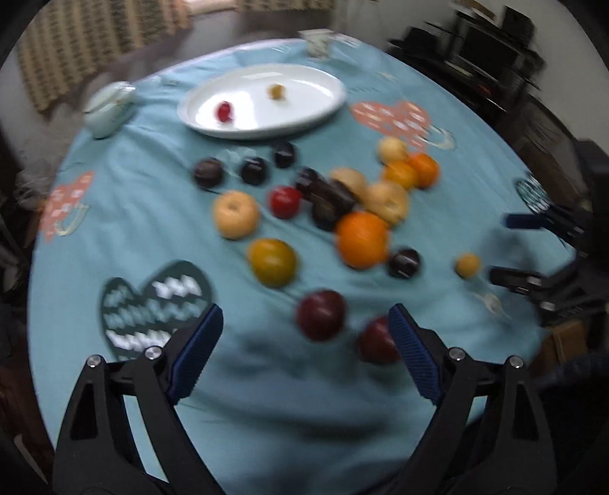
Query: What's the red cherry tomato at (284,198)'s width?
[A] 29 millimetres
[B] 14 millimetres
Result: [A]
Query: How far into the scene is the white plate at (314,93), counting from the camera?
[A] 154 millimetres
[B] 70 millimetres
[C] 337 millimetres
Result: [C]
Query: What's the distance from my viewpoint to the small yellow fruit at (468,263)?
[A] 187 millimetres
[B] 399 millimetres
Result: [A]
